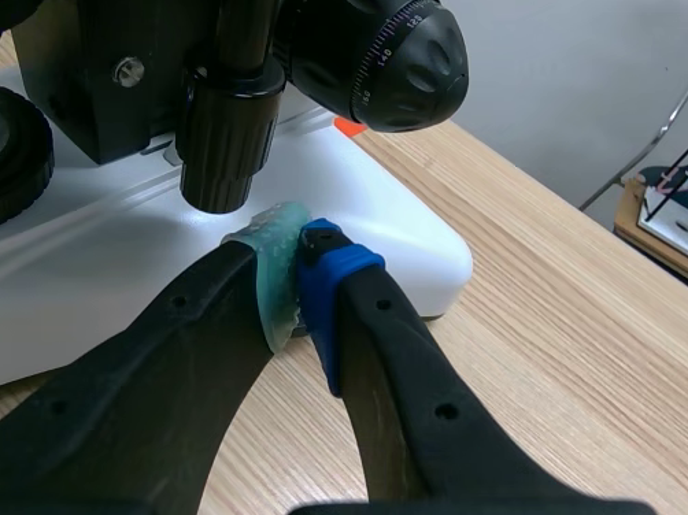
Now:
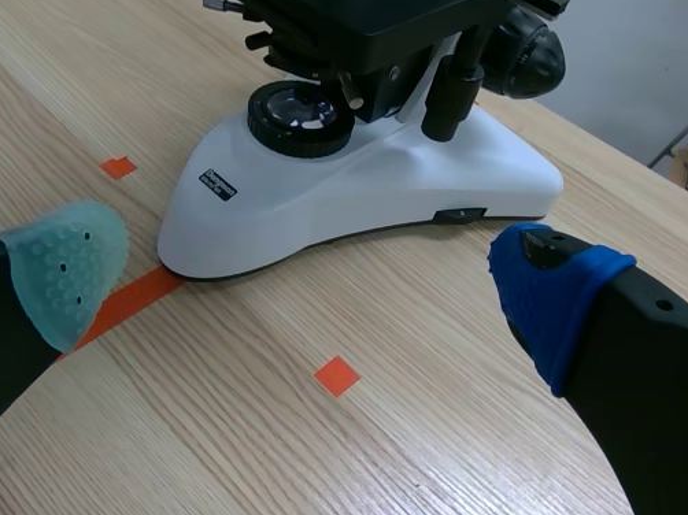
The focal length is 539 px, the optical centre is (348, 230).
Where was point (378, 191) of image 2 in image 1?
[99, 299]
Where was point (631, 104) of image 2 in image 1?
[580, 125]
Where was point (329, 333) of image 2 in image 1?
out of view
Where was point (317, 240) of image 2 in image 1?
out of view
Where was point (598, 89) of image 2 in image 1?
[546, 107]
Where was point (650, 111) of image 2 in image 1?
[600, 134]
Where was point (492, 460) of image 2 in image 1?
out of view
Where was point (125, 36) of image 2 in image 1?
out of view
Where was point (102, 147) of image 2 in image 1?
out of view
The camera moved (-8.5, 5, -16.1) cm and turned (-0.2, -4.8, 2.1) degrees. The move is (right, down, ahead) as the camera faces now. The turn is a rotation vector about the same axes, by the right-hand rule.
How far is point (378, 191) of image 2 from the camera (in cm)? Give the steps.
In image 1: (99, 299)
Lens distortion: small
Corrected for the turn = (99, 299) rotated by (0.2, 4.8, -2.1) degrees = (154, 303)
Disparity in x = 154 - 378 = -224 px
Pixels from centre = 154 - 348 = -194 px
Depth = (focal length × move right - pixels from centre × move ahead) / disparity = (539 × (-8.5) - (-194) × (-16.1)) / (-224) = (-4581.5 - 3123.4) / (-224) = -7704.9 / (-224) = 34.4 cm
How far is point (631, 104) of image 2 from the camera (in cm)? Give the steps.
In image 1: (580, 125)
Lens distortion: small
Corrected for the turn = (580, 125) rotated by (0.2, 4.8, -2.1) degrees = (632, 109)
Disparity in y = 109 - 104 = 5 px, too small to triangulate
Depth by eye ≈ 135.1 cm
